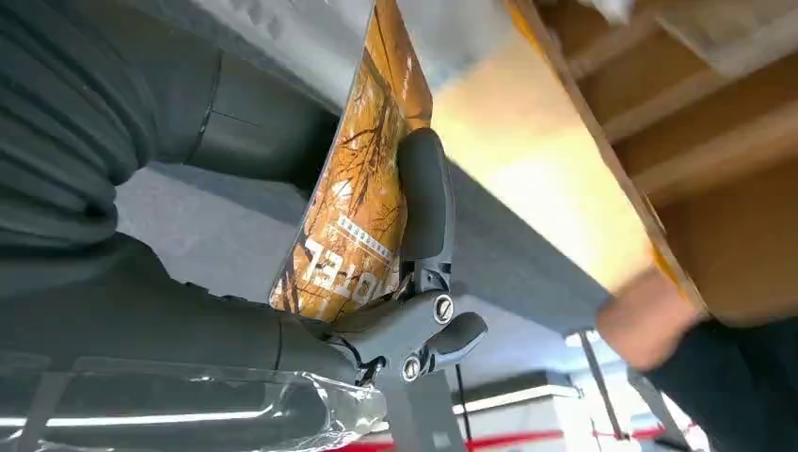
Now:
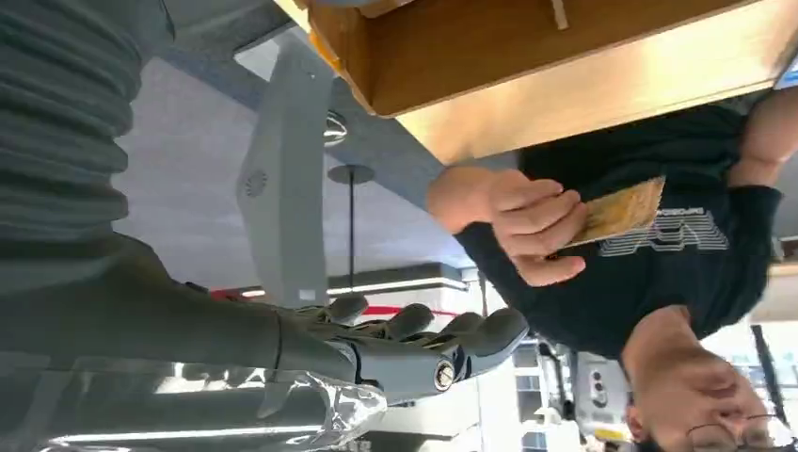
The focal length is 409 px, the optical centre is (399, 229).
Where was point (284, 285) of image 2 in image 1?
[417, 431]
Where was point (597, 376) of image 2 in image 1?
out of view
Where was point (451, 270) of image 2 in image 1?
[558, 376]
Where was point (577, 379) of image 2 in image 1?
out of view
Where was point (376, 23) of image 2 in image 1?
[666, 209]
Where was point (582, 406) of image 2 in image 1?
out of view
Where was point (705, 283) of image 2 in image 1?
out of view
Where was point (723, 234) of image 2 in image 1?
out of view
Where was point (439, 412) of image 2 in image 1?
out of view
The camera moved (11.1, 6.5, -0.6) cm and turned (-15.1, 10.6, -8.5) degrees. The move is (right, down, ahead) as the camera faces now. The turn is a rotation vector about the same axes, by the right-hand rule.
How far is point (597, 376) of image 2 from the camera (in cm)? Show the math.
Same point in image 1: out of view, so can't triangulate
Estimated depth ≈ 162.1 cm
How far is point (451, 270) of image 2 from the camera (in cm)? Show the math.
Same point in image 1: (558, 376)
Lens distortion: small
With the camera's turn undone = (558, 376) rotated by (15.1, -10.6, 8.5) degrees = (456, 273)
Disparity in x = 456 - 451 = 5 px, too small to triangulate
Estimated depth ≈ 579.9 cm
